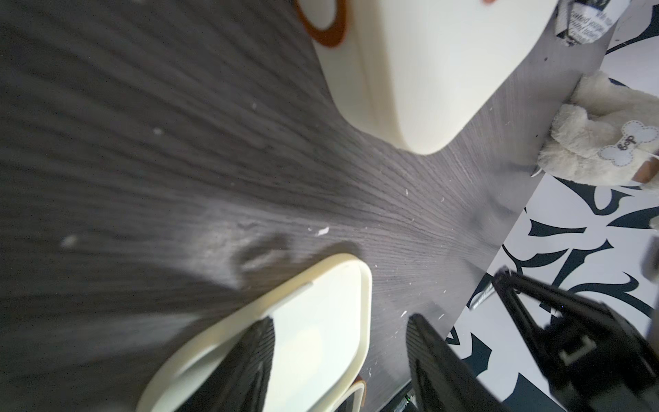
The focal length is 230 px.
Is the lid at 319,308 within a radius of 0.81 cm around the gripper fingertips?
no
